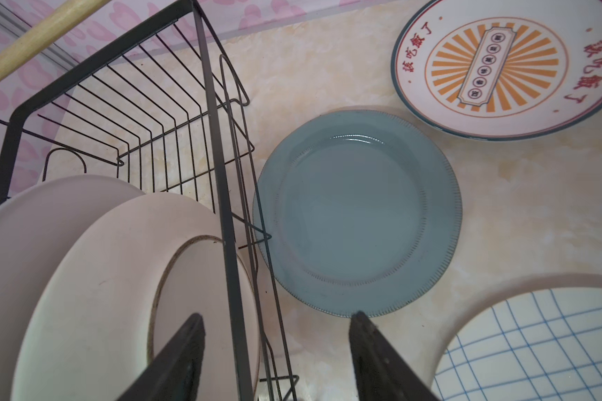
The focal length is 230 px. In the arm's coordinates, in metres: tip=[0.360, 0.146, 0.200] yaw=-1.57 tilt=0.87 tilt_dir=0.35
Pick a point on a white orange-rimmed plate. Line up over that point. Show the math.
White orange-rimmed plate: pixel (502, 54)
Where the gripper would land: (333, 297)
Offset right in the picture ≈ 0.204 m
Offset up in the picture ≈ 0.239 m
Picture right, in the arm's axes = (cos(yaw), sin(yaw)) = (cos(-1.57), sin(-1.57)) = (0.001, -1.000)
Picture up, in the arm's axes = (-sin(yaw), cos(yaw)) = (1.000, 0.001)
Move = offset right × picture right + offset up × picture up = 0.204 × (0.001, -1.000) + 0.239 × (1.000, 0.001) = (0.239, -0.204) m
Goal = tip + move = (0.360, 0.146) + (0.239, -0.204) = (0.599, -0.058) m
Distance to move = √(0.239² + (-0.204)²) = 0.314 m
Already lined up (within 0.02 m)? 0.314 ≥ 0.02, so no
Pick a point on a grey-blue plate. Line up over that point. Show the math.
Grey-blue plate: pixel (358, 188)
Where the gripper would land: (333, 297)
Offset right in the picture ≈ 0.037 m
Offset up in the picture ≈ 0.114 m
Picture right, in the arm's axes = (cos(yaw), sin(yaw)) = (cos(-1.57), sin(-1.57)) = (0.001, -1.000)
Picture up, in the arm's axes = (-sin(yaw), cos(yaw)) = (1.000, 0.001)
Move = offset right × picture right + offset up × picture up = 0.037 × (0.001, -1.000) + 0.114 × (1.000, 0.001) = (0.114, -0.037) m
Goal = tip + move = (0.360, 0.146) + (0.114, -0.037) = (0.474, 0.109) m
Distance to move = √(0.114² + (-0.037)²) = 0.120 m
Already lined up (within 0.02 m)? 0.120 ≥ 0.02, so no
